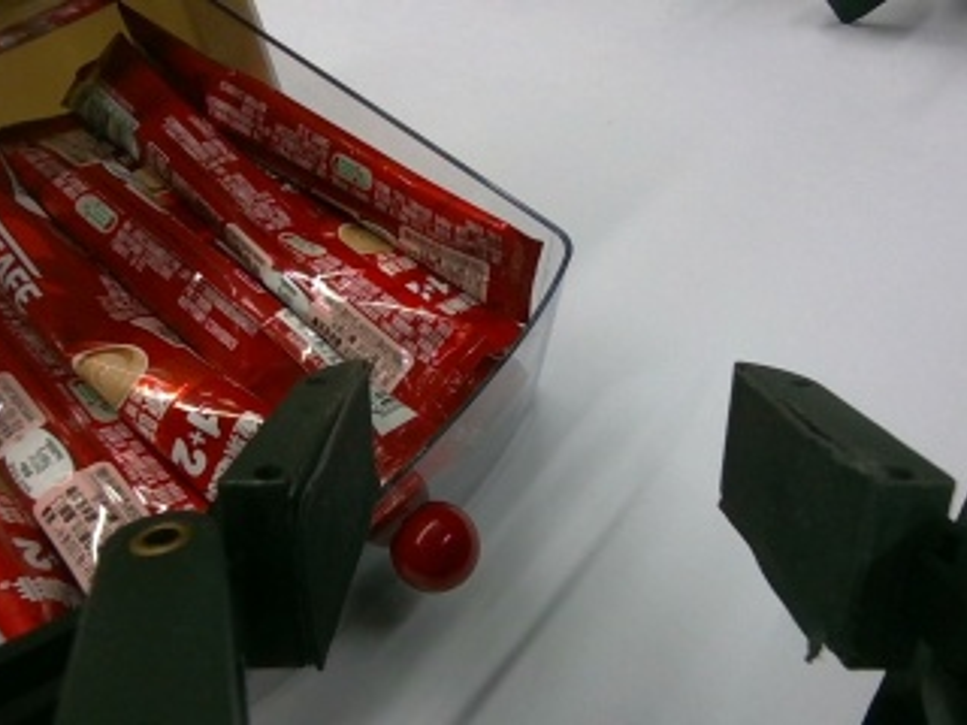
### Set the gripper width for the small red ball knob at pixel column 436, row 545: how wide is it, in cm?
1.7 cm

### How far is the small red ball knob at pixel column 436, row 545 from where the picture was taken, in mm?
123 mm

